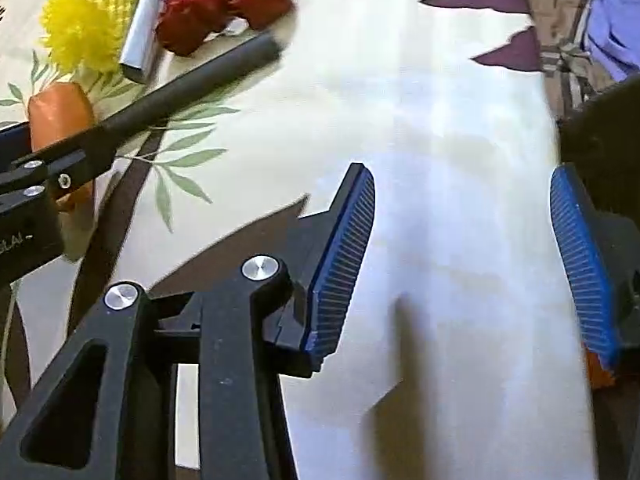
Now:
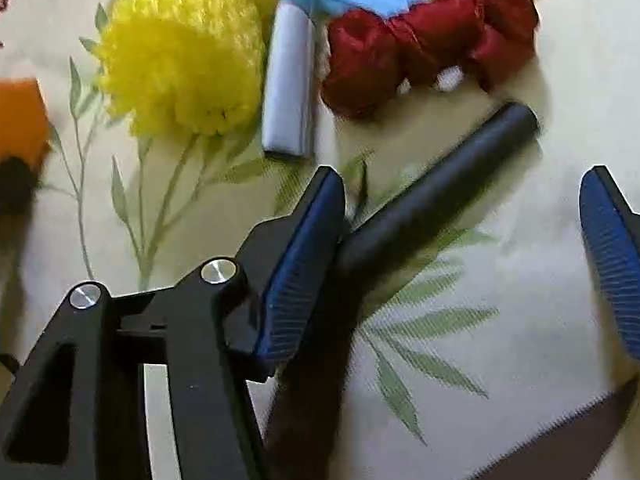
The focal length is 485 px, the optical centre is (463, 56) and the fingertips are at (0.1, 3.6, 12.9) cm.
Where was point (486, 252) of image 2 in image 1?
[230, 118]
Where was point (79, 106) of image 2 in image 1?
[36, 76]
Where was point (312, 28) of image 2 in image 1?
[163, 5]
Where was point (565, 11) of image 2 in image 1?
out of view
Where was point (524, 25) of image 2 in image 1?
out of view
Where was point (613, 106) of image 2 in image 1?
[340, 31]
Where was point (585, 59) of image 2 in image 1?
[332, 6]
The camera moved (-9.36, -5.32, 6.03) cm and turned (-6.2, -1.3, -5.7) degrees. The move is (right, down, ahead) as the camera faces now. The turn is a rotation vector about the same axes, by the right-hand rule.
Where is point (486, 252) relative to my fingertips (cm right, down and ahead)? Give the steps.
In image 1: (230, 118)
Lens distortion: too large to triangulate
Estimated depth ≈ 11.5 cm
Right of the camera ≈ 0.6 cm
Down from the camera ≈ 4.9 cm
Offset = (right, down, depth) - fingertips = (0.6, 4.9, 11.5) - (0.1, 3.6, 12.9) = (0.5, 1.3, -1.4) cm
Between the fingers? yes
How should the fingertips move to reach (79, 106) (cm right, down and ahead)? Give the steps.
In image 1: (36, 76)
Lens distortion: too large to triangulate
Estimated depth ≈ 13.8 cm
Right of the camera ≈ -14.4 cm
Down from the camera ≈ 1.9 cm
Offset = (right, down, depth) - fingertips = (-14.4, 1.9, 13.8) - (0.1, 3.6, 12.9) = (-14.5, -1.7, 0.9) cm
Between the fingers? no
